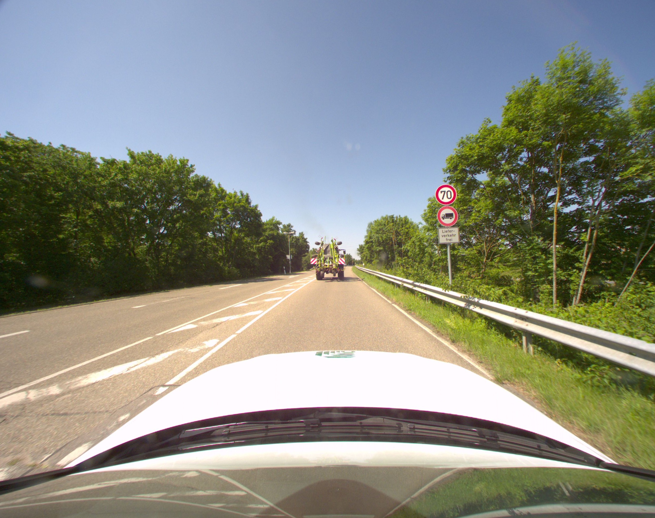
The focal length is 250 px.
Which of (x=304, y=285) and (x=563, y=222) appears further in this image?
(x=304, y=285)

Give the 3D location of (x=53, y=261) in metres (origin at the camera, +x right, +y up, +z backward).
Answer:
(-15.39, -0.19, -13.53)

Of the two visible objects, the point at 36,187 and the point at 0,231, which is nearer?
the point at 0,231

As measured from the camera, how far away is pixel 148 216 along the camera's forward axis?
715 inches

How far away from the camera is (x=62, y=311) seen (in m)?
8.47

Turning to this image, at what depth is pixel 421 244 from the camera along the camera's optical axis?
2257 cm

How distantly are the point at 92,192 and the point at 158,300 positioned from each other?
366 inches

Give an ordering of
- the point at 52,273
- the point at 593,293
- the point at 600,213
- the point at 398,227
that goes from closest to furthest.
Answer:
1. the point at 593,293
2. the point at 600,213
3. the point at 52,273
4. the point at 398,227

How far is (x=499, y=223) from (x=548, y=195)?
254 centimetres

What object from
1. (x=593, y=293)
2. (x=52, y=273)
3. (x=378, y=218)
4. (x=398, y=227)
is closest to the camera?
(x=593, y=293)

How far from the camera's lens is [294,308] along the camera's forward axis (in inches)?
314

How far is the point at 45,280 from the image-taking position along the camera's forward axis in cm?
1315

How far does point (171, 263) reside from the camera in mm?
21470

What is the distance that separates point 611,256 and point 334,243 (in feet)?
46.4

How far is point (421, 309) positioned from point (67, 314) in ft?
36.1

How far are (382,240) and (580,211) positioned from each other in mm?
25735

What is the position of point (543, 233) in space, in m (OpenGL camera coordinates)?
(9.54, 1.06, -11.08)

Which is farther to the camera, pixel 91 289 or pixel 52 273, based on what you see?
pixel 91 289

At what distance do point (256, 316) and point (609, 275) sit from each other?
44.9 ft

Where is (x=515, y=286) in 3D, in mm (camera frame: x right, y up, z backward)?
(10713, -1648, -14292)

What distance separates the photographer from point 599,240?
32.0 ft

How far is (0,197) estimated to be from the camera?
1296cm

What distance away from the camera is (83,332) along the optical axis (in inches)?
221
